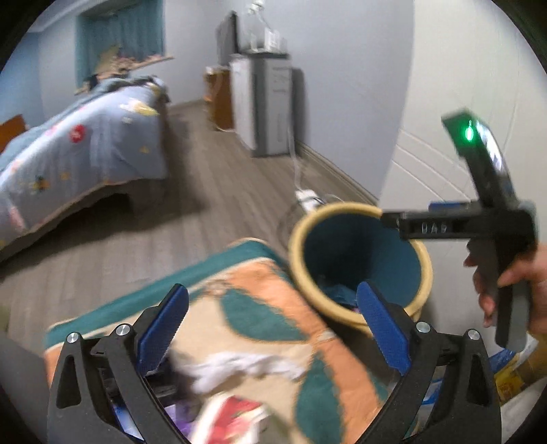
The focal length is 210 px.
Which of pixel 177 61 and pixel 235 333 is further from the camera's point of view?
pixel 177 61

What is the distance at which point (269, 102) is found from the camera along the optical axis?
960 millimetres

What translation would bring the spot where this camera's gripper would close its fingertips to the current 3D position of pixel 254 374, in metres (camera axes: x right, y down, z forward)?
(-0.024, 0.149, 0.081)

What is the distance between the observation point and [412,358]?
0.05 metres

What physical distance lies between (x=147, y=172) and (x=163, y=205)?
0.20 metres

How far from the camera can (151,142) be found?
625 millimetres

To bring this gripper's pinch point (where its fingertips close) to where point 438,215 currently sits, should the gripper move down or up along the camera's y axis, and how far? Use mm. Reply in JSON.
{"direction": "up", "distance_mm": 42}

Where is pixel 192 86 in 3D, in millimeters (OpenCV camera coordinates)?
(-1212, -2053, 2450)

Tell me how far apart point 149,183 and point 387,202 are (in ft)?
2.89

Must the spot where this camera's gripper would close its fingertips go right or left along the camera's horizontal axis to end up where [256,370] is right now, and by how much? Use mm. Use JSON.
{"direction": "left", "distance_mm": 21}

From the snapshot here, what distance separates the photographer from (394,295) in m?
0.38

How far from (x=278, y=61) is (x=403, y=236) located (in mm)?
1072

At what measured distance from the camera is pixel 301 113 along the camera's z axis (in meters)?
1.05

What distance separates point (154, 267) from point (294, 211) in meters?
0.55

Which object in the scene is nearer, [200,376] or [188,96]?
[200,376]

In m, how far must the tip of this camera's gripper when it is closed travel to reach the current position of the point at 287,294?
0.18

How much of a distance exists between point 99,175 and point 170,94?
266.3 centimetres

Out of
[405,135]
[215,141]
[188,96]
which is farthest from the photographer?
[188,96]

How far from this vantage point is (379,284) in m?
0.45

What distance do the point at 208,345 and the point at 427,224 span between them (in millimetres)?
288

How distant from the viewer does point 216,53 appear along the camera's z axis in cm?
221.3

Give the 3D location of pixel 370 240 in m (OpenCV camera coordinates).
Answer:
(0.217, 0.034, 0.438)

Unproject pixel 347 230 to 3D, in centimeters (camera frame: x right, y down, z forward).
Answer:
(15.8, 1.1, 43.6)

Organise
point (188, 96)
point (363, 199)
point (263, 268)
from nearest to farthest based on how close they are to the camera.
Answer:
1. point (263, 268)
2. point (363, 199)
3. point (188, 96)

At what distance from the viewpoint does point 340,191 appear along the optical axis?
918 mm

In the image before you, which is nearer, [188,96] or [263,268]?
[263,268]

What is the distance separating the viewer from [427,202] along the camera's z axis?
0.39m
